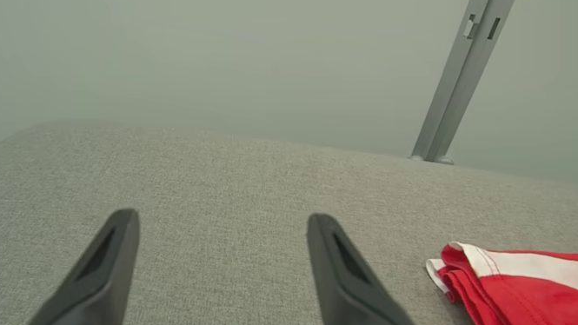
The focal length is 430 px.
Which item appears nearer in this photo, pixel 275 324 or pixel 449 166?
pixel 275 324

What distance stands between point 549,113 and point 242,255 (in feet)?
2.130

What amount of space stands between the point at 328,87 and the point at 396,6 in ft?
0.479

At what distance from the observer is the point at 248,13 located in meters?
0.632

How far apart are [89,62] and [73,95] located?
6.4 cm

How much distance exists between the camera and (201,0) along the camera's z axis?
607 millimetres

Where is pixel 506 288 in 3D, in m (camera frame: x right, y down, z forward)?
(0.129, 0.076, 0.270)

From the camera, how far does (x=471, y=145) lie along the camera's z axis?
772 millimetres

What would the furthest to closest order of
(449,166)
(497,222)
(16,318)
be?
(449,166)
(497,222)
(16,318)

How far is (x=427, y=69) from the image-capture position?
0.716 meters

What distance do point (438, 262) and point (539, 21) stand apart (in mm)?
510

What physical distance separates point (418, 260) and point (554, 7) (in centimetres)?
52.4

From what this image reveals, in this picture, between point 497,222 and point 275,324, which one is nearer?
point 275,324

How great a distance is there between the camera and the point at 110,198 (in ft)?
1.036

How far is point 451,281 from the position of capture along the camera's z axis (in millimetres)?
288

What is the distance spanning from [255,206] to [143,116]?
41.0cm

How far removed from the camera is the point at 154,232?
11.44 inches

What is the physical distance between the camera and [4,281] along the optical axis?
22.6cm

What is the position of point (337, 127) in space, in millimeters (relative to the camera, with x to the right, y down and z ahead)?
(79, -57, 747)

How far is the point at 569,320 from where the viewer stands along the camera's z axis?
0.262 meters

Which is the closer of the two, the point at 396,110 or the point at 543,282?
the point at 543,282

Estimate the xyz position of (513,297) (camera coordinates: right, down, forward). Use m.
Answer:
(0.130, 0.080, 0.265)

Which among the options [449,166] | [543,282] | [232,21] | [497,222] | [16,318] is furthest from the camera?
[232,21]
